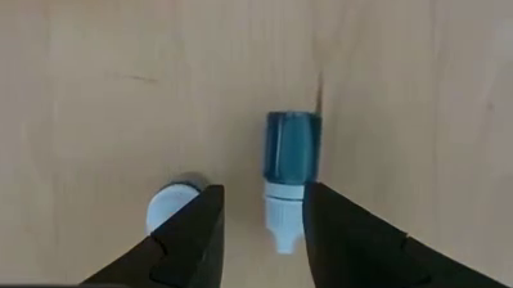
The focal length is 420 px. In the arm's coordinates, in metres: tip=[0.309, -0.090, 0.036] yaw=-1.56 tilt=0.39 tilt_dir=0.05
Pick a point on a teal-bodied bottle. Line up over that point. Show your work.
Teal-bodied bottle: at (289, 158)
Going straight down, the gripper lands at: (262, 192)
Gap right in the image ≈ 0.008 m
Gap up in the image ≈ 0.012 m
Image right, in the arm's axes = (cos(yaw), sin(yaw)) = (cos(-1.56), sin(-1.56)) = (0.011, -1.000)
Image up, in the arm's axes = (-sin(yaw), cos(yaw)) = (1.000, 0.011)
Move = gap right · image right + gap up · image up = 0.008 · (0.011, -1.000) + 0.012 · (1.000, 0.011) = (0.012, -0.008) m
New position = tip + move = (0.309, -0.090) + (0.012, -0.008) = (0.321, -0.098) m
Length of the move = √(0.012² + (-0.008)²) = 0.014 m
Lined up to begin with (within 0.02 m)? 0.014 < 0.02, so yes
